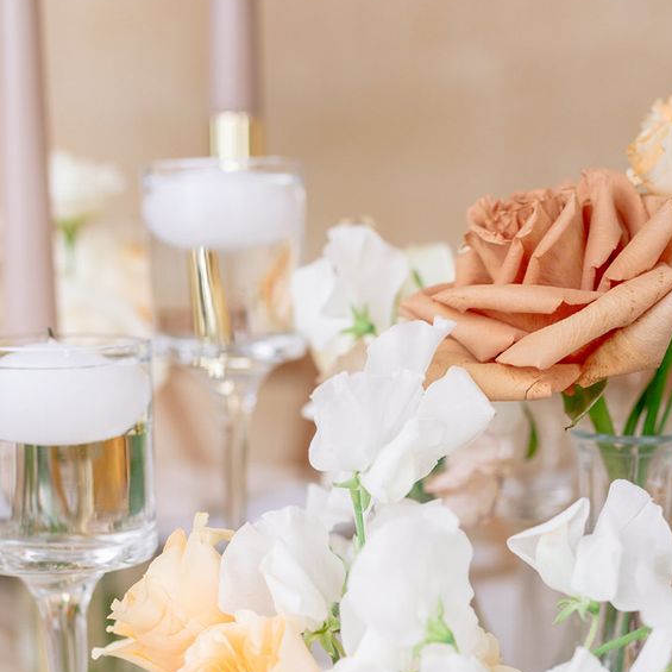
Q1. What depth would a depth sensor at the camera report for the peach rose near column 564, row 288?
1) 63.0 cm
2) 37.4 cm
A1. 1) 63.0 cm

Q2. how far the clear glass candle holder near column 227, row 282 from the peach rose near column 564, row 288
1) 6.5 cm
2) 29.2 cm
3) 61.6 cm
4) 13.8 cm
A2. 2) 29.2 cm

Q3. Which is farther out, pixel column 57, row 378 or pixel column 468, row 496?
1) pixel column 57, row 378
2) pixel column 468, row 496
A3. 2) pixel column 468, row 496

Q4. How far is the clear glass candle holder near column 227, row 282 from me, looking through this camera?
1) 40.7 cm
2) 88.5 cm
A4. 2) 88.5 cm

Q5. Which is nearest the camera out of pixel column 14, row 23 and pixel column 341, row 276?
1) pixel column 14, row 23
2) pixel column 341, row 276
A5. 2) pixel column 341, row 276

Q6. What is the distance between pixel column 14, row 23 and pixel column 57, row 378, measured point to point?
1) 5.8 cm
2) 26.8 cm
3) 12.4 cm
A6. 2) 26.8 cm

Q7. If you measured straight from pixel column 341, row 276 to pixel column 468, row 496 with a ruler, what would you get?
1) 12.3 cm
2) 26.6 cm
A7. 1) 12.3 cm

